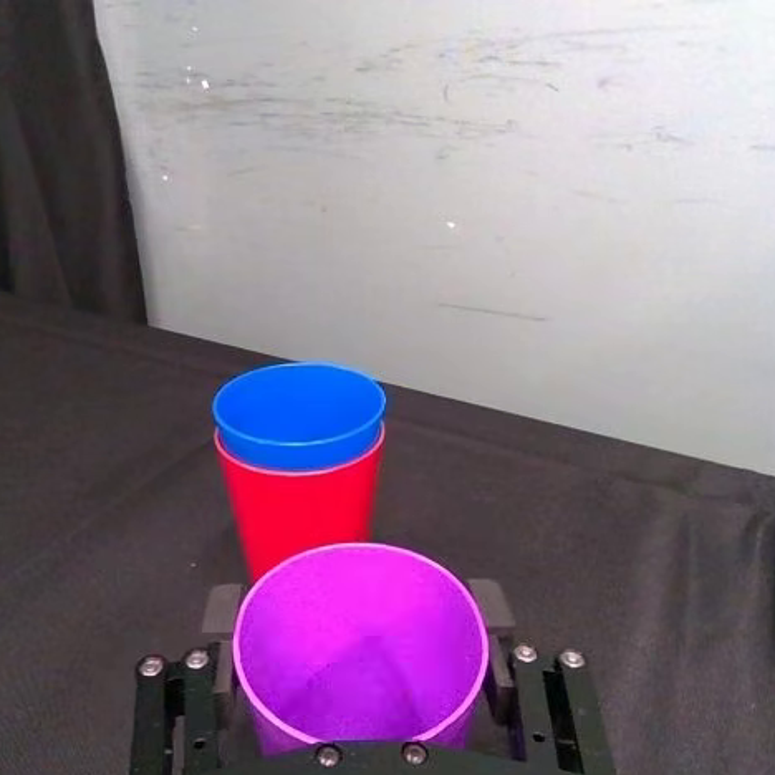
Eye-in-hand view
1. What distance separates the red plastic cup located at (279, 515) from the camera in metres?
0.232
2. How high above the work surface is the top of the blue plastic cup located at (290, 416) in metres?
0.092
